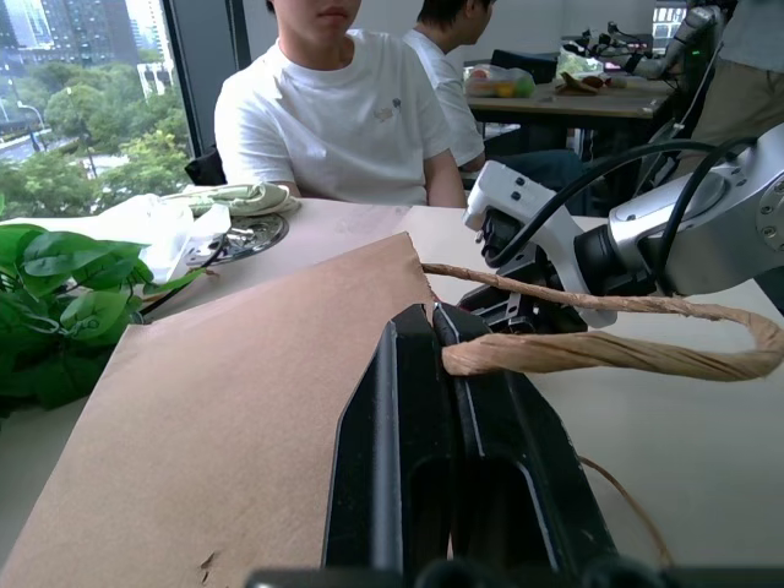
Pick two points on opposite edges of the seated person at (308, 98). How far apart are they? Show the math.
True size ≈ 40.2 cm
Edge pixels: (219, 94), (440, 105)
Apparent size = √((440 - 219)² + (105 - 94)²) = 221 px
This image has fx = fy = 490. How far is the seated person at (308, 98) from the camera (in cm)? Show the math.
Depth = focal length × true size / apparent size = 490 × 40.2 / 221 = 89.1 cm
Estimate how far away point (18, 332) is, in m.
0.344
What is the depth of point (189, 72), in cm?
90.9
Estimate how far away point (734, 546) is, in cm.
23.2
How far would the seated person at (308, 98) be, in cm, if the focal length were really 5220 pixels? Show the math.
Depth = focal length × true size / apparent size = 5220 × 40.2 / 221 = 949.5 cm
